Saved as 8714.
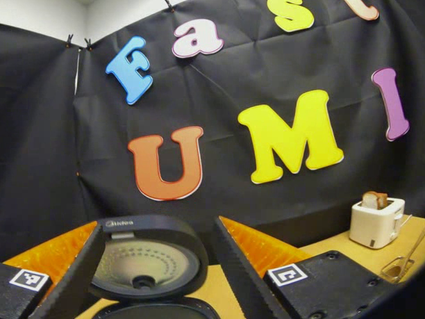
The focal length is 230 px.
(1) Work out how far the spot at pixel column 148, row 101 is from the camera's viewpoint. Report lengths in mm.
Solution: Roughly 825 millimeters.
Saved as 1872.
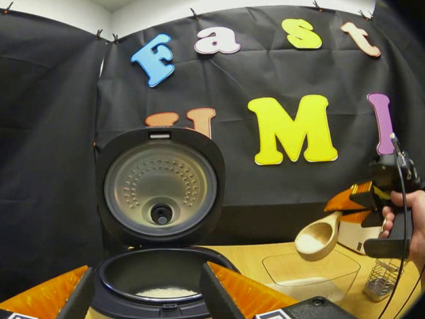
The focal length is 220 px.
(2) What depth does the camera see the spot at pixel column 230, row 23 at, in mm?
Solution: Roughly 870 millimeters.
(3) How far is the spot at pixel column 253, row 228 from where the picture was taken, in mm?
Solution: Roughly 764 millimeters.
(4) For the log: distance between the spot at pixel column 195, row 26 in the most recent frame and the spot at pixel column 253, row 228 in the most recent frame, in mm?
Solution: Roughly 1087 millimeters.
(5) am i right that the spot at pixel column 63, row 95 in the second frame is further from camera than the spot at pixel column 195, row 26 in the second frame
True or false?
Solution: False.
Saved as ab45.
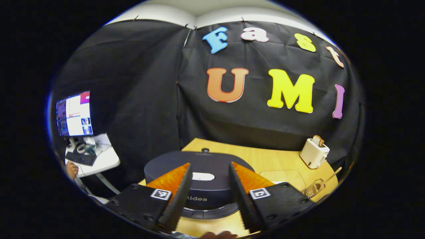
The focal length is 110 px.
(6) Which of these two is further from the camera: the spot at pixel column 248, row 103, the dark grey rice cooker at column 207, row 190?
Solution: The spot at pixel column 248, row 103.
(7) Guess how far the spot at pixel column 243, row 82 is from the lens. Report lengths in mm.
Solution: Roughly 607 millimeters.
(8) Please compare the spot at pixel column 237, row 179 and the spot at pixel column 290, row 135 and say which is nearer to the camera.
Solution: The spot at pixel column 237, row 179.
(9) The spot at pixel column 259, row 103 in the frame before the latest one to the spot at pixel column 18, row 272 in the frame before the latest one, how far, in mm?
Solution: Roughly 1234 millimeters.
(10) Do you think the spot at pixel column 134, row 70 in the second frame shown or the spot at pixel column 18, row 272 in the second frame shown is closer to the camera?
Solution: The spot at pixel column 18, row 272 in the second frame shown.
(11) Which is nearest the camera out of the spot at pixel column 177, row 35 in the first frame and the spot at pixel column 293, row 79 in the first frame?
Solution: The spot at pixel column 293, row 79 in the first frame.
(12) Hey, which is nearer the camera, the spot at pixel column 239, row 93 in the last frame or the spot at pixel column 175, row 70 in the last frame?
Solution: The spot at pixel column 239, row 93 in the last frame.
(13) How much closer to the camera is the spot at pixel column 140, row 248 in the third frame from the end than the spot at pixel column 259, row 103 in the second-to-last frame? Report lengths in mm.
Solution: 530 millimeters.
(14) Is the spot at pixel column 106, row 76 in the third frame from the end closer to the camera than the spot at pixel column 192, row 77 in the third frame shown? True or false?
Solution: False.
